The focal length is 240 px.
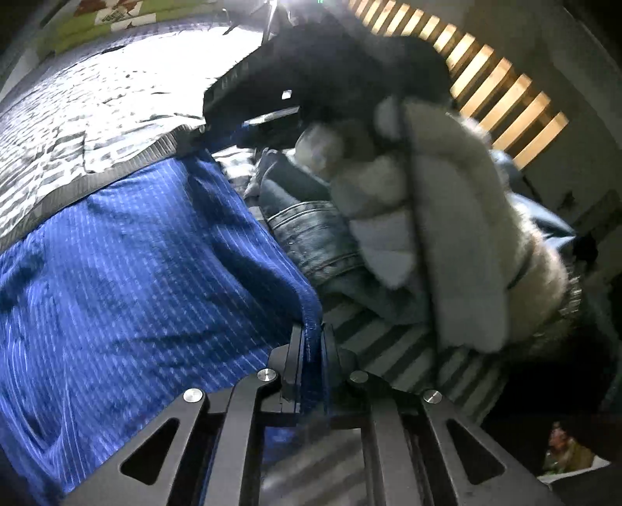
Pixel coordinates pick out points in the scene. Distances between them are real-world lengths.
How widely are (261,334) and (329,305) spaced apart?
0.05 meters

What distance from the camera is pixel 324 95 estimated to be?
86 mm

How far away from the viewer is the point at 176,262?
0.442ft

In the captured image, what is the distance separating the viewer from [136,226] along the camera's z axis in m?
0.13

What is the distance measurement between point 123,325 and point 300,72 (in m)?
0.16

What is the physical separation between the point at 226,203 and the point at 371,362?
0.485ft

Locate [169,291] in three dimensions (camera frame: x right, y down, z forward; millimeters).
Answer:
(-87, 16, 126)

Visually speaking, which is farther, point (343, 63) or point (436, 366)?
point (436, 366)

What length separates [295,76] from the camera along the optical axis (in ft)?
0.26

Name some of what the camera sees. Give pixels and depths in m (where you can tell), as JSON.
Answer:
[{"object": "blue striped garment", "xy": [136, 273], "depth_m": 0.123}, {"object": "fluffy white sleeve", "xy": [447, 234]}, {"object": "jeans", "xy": [311, 238], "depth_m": 0.154}]

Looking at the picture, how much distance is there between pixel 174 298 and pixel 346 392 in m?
0.11

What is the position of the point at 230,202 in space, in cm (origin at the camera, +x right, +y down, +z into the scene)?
(-5.6, -4.2, 15.1)

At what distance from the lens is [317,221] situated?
157 mm

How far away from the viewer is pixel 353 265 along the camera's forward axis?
14.7 centimetres

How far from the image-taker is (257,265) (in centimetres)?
13.3

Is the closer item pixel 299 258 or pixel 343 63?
pixel 343 63

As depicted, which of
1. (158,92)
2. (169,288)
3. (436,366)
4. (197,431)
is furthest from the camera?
(158,92)

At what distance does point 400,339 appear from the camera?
0.557 feet
